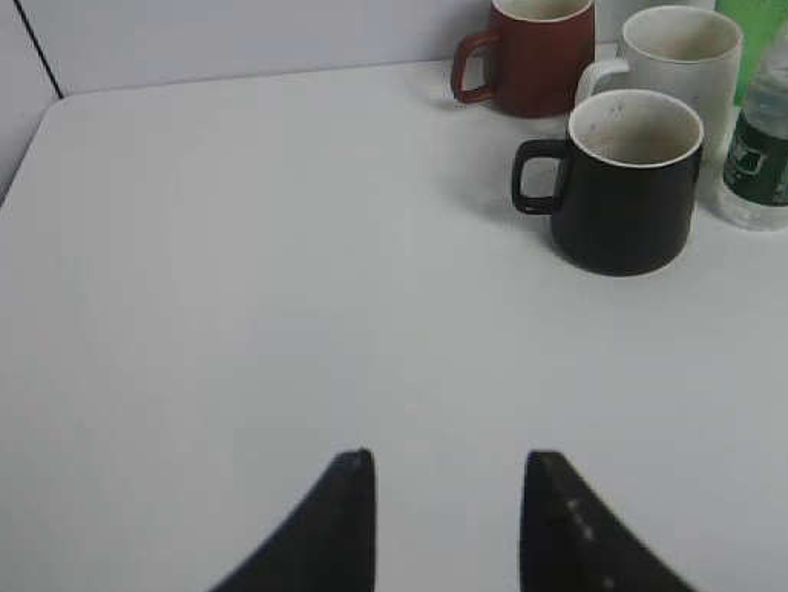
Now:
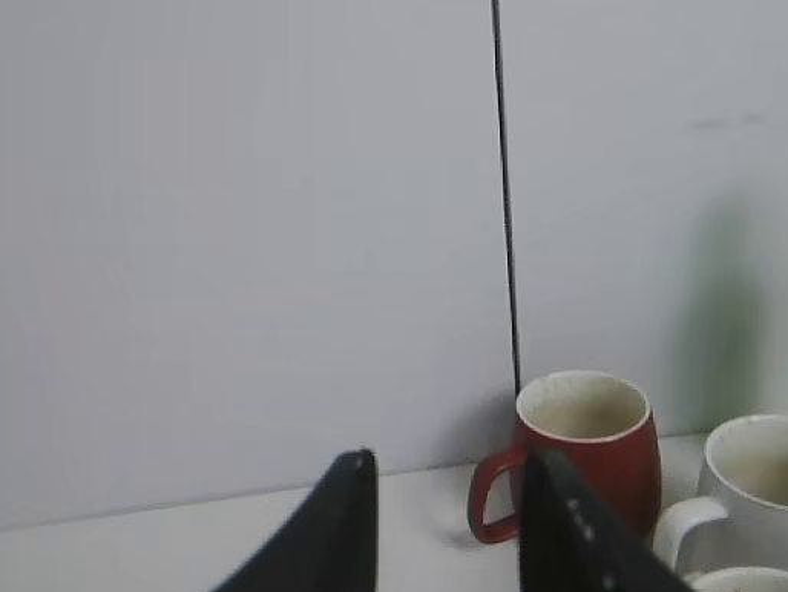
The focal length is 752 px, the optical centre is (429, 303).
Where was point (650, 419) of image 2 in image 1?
[591, 7]
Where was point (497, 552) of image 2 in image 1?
[470, 112]
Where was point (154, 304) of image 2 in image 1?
out of view
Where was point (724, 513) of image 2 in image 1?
[628, 68]
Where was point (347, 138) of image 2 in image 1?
out of view
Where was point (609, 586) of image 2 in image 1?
on the gripper
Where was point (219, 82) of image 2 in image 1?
out of view
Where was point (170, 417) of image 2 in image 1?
[218, 1]
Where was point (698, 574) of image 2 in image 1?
[606, 117]
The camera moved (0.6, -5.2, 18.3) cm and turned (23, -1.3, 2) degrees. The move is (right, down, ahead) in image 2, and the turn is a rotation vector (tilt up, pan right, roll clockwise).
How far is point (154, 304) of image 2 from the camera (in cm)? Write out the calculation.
Match in image 1: out of view, so can't triangulate
Depth ≈ 46.5 cm
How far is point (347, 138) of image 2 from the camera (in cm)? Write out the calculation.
Match in image 1: out of view, so can't triangulate
Depth ≈ 44.2 cm
